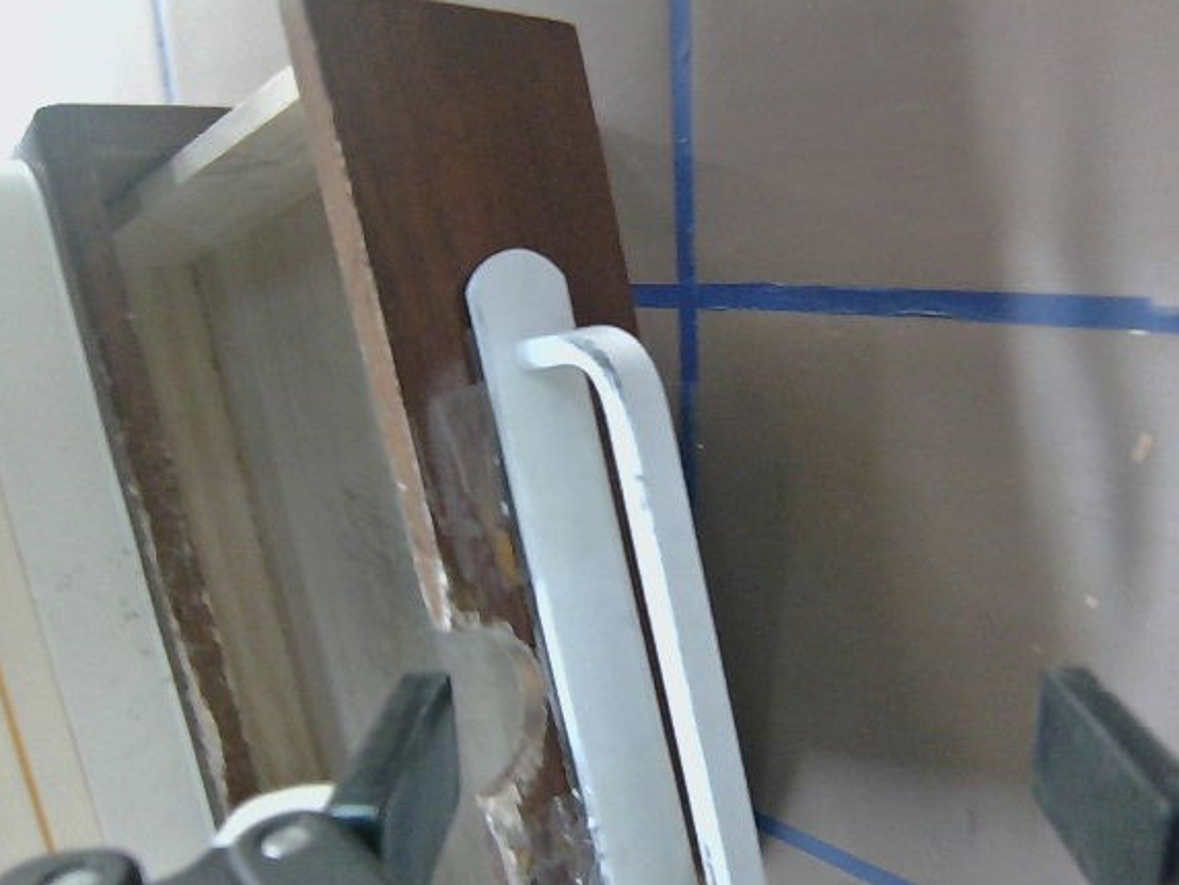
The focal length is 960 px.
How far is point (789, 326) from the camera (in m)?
0.359
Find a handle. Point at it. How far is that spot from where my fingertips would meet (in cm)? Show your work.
Where the fingertips would meet: pixel (742, 689), depth ≈ 15.9 cm
Handle: pixel (536, 350), depth ≈ 21.5 cm
Ahead = object depth - fingertip depth = 21.5 - 15.9 = 5.6 cm
Right of the fingertips ≈ -4.2 cm
Down from the fingertips ≈ -6.2 cm
Distance = √(ahead² + right² + down²) = √(5.6² + (-4.2)² + (-6.2)²) = 9.4 cm
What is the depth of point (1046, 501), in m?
0.309
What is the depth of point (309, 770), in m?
0.331
